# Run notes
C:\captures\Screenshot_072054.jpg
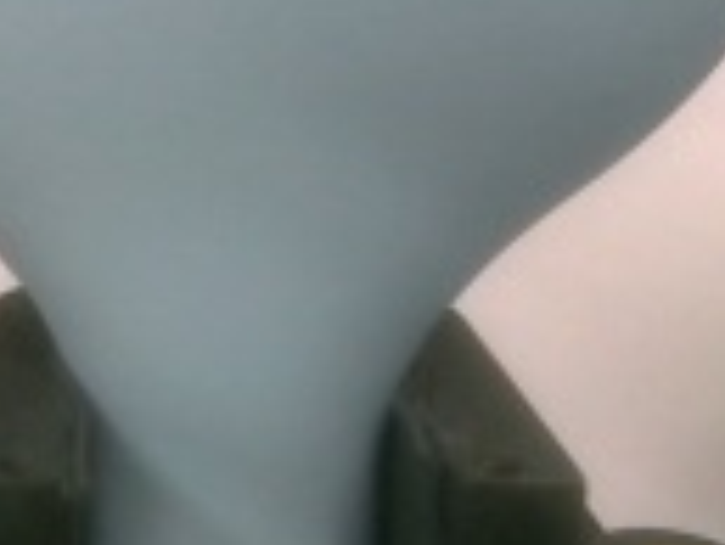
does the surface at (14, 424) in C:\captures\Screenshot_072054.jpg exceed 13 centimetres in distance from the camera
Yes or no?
No.
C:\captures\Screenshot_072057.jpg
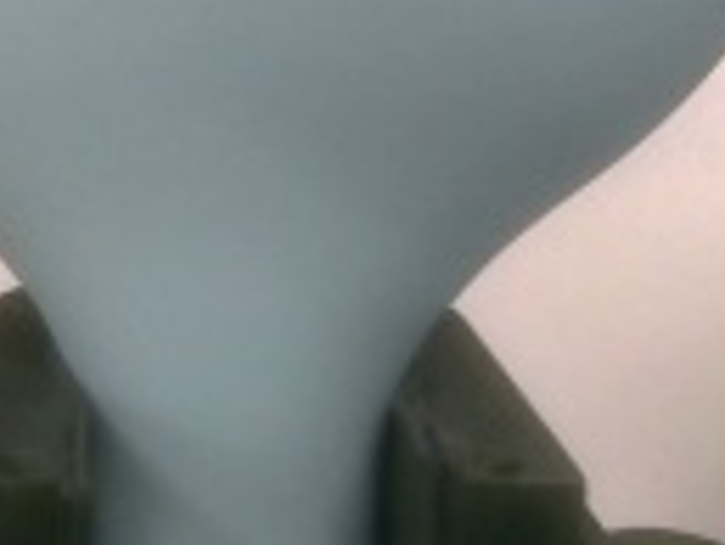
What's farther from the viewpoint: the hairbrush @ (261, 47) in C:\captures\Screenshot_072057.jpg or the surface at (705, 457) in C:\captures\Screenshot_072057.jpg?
The surface at (705, 457) in C:\captures\Screenshot_072057.jpg.
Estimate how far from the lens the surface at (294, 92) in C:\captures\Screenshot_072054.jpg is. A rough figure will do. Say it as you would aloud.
Seven centimetres.
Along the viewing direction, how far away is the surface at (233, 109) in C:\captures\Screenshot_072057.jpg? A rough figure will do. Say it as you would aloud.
Eight centimetres.
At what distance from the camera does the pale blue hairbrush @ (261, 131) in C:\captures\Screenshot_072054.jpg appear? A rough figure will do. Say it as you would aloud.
Eight centimetres.
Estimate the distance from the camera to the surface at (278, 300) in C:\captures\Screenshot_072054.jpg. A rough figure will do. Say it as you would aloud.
Eight centimetres.
